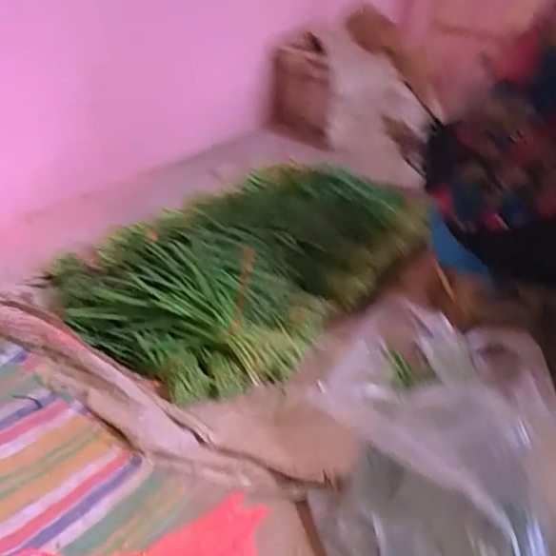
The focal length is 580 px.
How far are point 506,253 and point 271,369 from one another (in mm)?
586

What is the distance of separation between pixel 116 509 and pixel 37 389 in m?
0.34

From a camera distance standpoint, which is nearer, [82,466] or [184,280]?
[82,466]

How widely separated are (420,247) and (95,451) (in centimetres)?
104.1

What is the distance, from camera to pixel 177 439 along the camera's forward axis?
1078 mm

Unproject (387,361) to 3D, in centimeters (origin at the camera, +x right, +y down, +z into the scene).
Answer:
(22.4, 17.0, 118.5)

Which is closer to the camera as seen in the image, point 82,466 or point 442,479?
point 442,479

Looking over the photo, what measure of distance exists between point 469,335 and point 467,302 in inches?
9.36

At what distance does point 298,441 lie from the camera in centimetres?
107.1

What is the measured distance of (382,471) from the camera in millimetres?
962

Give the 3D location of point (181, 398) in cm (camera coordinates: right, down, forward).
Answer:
(-19.2, 24.0, 115.6)

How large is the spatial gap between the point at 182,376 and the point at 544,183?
2.638ft

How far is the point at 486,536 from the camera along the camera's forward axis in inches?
31.21

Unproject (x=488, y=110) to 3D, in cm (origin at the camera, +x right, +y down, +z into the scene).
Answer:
(41.6, -33.0, 114.7)

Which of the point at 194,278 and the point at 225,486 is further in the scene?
the point at 194,278

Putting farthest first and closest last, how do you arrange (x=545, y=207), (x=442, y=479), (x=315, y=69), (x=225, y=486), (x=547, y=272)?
(x=315, y=69) > (x=547, y=272) > (x=545, y=207) > (x=225, y=486) > (x=442, y=479)

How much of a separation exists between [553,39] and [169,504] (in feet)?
3.25

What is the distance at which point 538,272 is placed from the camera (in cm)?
131.2

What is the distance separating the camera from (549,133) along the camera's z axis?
3.494 feet

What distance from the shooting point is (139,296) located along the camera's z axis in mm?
1257

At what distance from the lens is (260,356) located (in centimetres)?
120.6

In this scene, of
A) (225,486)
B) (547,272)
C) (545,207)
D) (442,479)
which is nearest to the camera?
(442,479)

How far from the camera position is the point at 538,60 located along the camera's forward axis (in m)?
1.01
